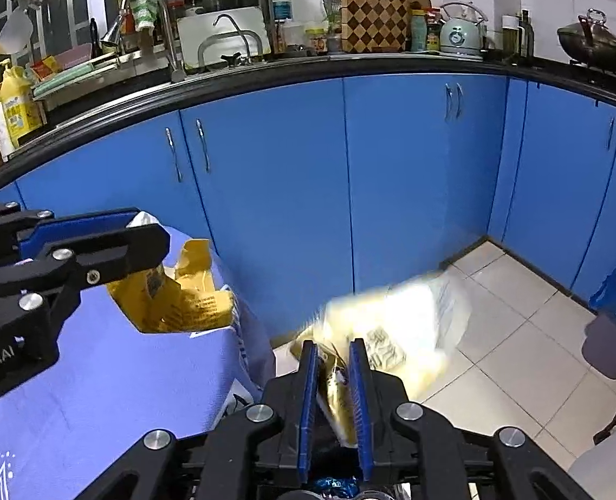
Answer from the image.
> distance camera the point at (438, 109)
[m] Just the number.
0.833
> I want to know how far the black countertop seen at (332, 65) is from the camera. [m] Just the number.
0.660
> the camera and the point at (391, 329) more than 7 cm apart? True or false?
True
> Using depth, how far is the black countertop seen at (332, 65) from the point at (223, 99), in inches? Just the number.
10.0
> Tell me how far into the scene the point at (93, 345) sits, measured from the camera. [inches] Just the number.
11.3
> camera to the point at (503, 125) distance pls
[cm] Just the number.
101.8
